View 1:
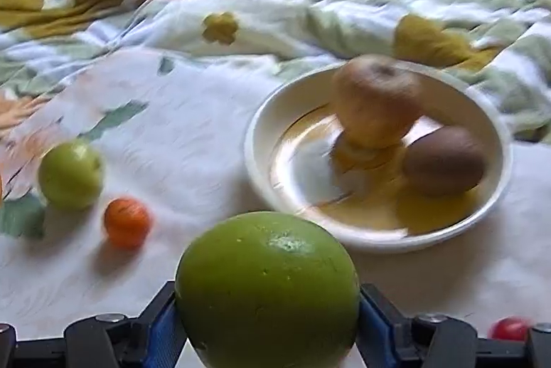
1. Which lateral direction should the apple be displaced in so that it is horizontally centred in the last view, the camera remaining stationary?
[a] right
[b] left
[b]
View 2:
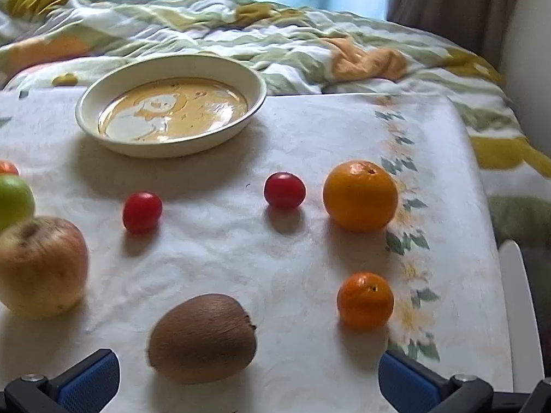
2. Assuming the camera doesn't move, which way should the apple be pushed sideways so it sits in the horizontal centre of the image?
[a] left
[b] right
[b]
